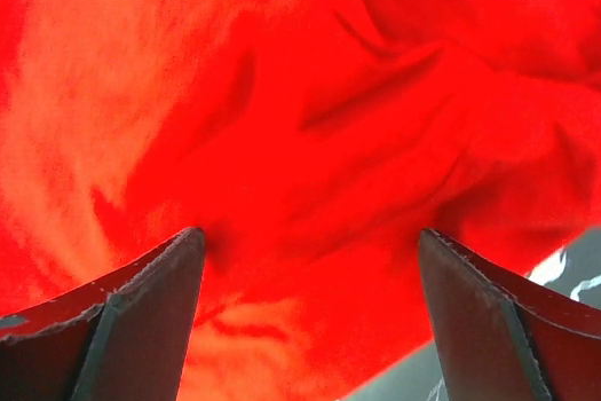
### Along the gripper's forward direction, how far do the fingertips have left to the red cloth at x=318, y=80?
The red cloth at x=318, y=80: 30 mm.

